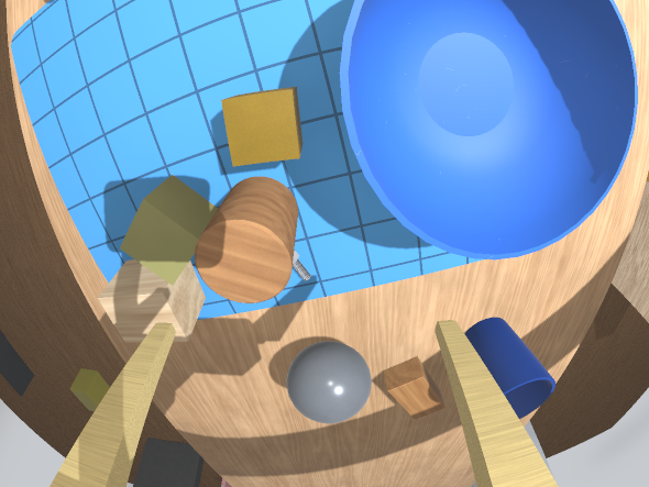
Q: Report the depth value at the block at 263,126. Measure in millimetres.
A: Around 140 millimetres.
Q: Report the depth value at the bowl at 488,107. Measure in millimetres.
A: Around 161 millimetres.
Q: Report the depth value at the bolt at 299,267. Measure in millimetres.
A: Around 211 millimetres.
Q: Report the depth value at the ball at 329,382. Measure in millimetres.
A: Around 206 millimetres.
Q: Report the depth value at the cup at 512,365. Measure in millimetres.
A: Around 199 millimetres.
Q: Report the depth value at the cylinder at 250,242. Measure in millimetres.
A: Around 138 millimetres.
